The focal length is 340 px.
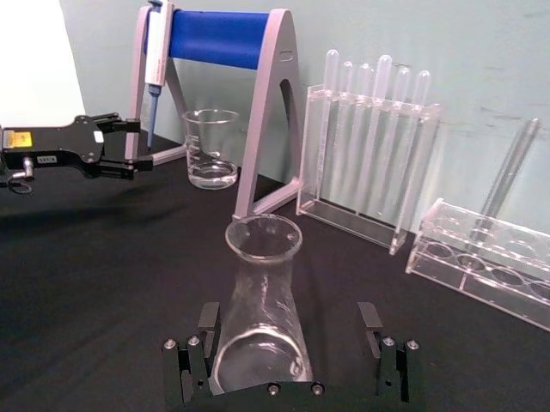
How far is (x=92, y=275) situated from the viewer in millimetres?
377

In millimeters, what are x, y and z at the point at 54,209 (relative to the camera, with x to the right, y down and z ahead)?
(-324, 5, 498)

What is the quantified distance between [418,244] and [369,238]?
7.9 centimetres

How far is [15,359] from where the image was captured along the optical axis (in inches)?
11.08

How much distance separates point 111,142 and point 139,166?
425mm

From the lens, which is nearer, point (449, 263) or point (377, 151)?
point (449, 263)

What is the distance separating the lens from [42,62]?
0.923 meters

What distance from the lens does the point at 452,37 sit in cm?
37.5

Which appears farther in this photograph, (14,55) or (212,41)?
(14,55)

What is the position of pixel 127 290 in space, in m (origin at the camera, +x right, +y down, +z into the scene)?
(-0.155, 0.090, 0.359)

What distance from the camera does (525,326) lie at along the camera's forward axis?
1.106ft

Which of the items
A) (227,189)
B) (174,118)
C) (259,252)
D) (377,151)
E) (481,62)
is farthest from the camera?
(174,118)

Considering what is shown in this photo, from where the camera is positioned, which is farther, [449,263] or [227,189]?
[227,189]

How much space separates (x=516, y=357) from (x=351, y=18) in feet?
1.388

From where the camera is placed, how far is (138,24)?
21.48 inches

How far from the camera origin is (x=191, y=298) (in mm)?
355

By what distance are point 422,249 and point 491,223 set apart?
0.086 m

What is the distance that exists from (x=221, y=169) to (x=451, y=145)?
34.9 centimetres

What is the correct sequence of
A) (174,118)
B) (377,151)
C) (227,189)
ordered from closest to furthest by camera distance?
(377,151) → (227,189) → (174,118)

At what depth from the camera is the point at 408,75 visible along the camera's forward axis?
370 millimetres

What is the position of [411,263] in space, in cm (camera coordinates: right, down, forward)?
(16.4, 6.8, 40.1)

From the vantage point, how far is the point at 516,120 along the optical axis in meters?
0.365

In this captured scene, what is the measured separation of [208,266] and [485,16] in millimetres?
405
